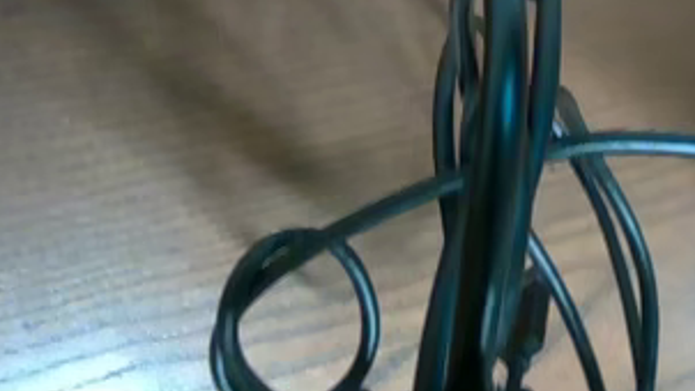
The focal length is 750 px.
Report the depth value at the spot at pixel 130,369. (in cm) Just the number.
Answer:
25.5
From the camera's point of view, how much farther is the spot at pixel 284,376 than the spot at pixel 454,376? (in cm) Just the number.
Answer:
18.8
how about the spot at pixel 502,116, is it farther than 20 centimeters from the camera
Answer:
no
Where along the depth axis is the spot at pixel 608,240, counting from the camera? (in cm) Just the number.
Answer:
31.9
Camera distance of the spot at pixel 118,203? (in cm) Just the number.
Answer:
25.3
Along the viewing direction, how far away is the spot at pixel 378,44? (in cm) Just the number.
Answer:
28.4
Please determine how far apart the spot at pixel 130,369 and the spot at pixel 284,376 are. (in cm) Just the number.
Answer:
5.2
